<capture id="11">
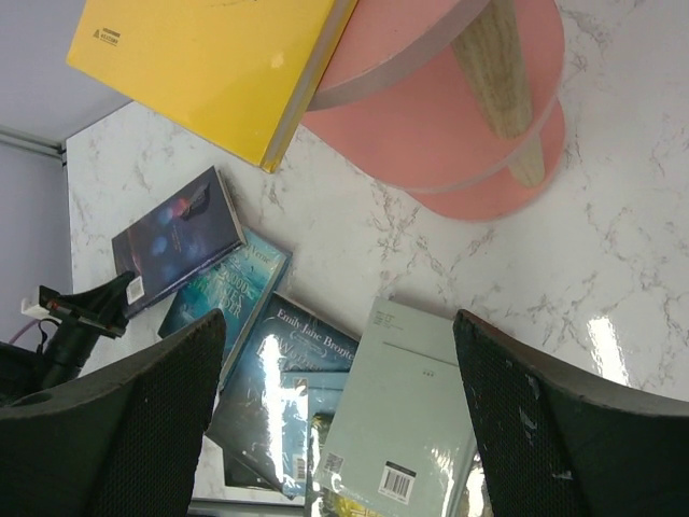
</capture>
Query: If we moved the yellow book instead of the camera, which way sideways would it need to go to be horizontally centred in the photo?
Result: Right
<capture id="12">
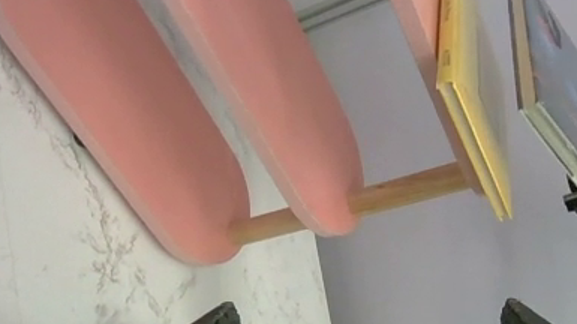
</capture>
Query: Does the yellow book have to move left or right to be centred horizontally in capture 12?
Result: Left
